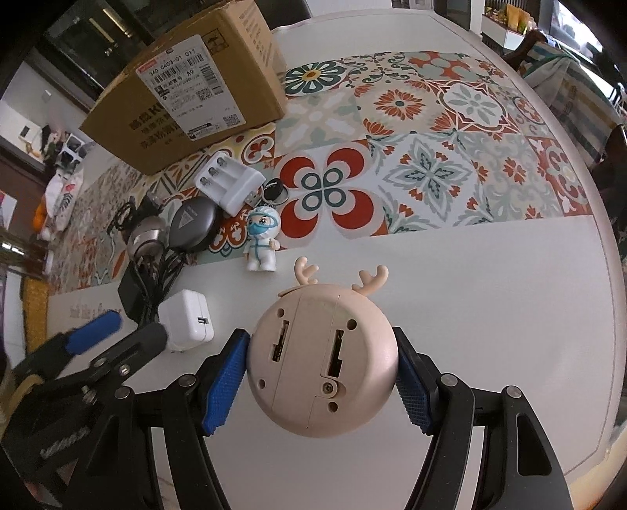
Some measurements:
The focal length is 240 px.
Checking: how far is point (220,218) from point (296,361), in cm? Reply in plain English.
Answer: Point (220,218) and point (296,361) sit about 16.5 cm from each other.
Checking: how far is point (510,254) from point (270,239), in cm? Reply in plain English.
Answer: Point (510,254) and point (270,239) sit about 18.9 cm from each other.
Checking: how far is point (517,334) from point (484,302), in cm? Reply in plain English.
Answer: Point (517,334) and point (484,302) sit about 4.0 cm from each other.
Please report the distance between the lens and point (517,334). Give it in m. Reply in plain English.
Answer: From the viewpoint of this photo, point (517,334) is 0.129 m away.
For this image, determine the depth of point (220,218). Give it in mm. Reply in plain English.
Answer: Point (220,218) sits 210 mm from the camera.
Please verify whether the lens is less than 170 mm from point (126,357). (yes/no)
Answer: Yes
